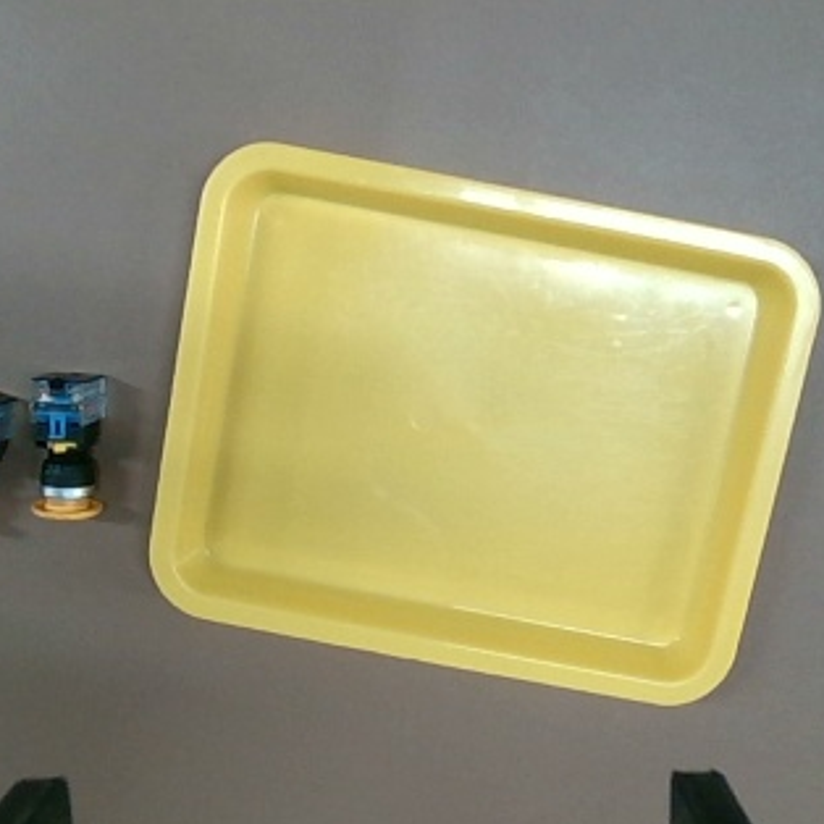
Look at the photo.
At what distance from the camera does the empty yellow tray appear in centimetres? Tell me briefly.
Depth: 58.3 centimetres.

Could you tell me the width of the empty yellow tray in centimetres? Answer in a sentence.
I'd estimate 33.3 centimetres.

camera to the yellow-capped buttons distance pls
Report lengths in centimetres. Tell me briefly.
Roughly 55.0 centimetres from the viewpoint.

